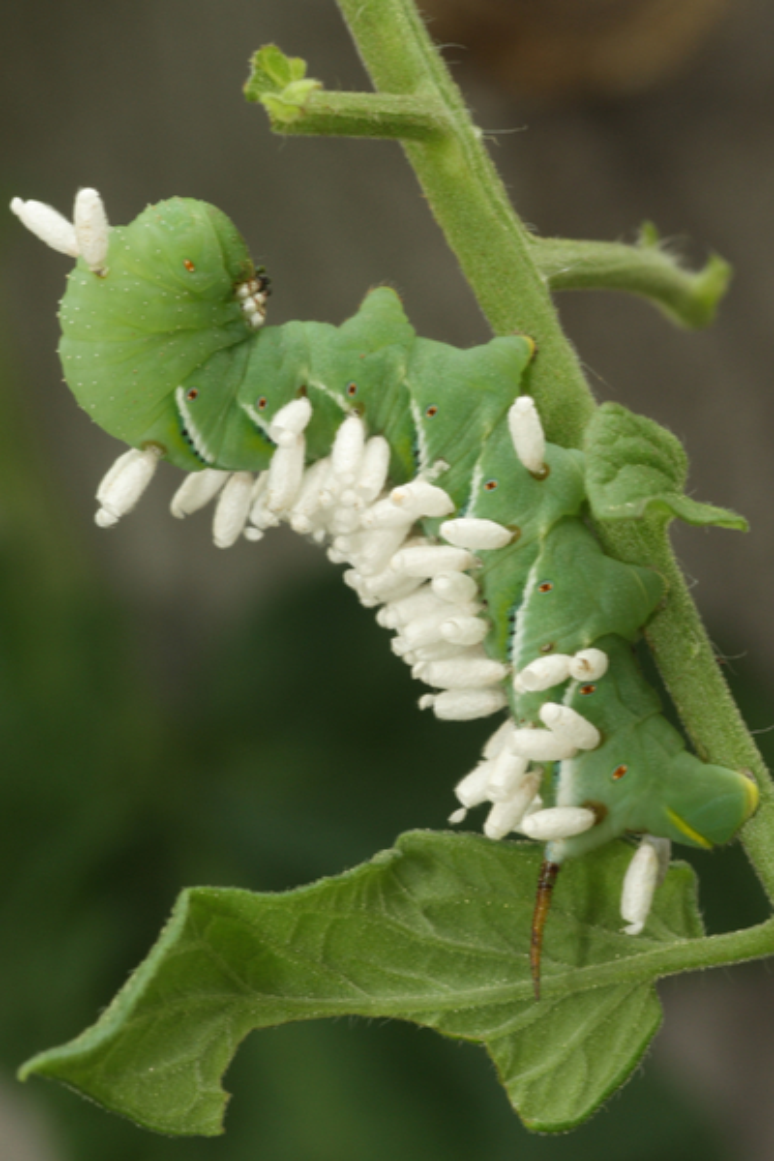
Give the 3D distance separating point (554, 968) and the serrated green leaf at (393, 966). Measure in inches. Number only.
0.3
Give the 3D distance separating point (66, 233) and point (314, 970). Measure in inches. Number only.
1.6
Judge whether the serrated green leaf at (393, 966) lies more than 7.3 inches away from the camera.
No.
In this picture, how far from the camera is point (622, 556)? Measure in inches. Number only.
3.9
